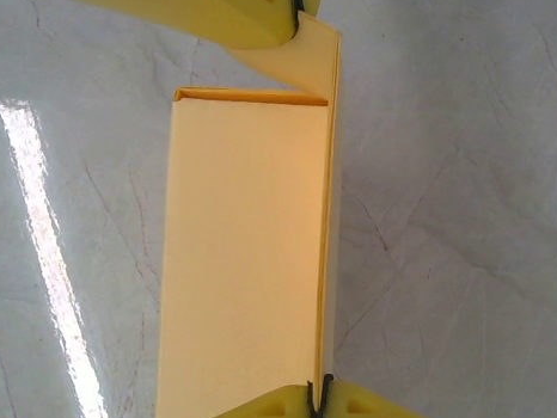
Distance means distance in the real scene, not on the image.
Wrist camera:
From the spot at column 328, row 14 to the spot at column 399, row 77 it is 45 millimeters.
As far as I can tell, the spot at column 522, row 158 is 216 millimeters from the camera.
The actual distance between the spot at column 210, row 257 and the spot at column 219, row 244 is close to 4 millimeters.
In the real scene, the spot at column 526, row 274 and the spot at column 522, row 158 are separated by 55 millimeters, point to point.
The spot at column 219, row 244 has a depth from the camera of 114 millimeters.
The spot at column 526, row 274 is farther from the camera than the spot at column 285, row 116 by 96 millimeters.
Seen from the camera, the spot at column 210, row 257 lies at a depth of 114 millimeters.
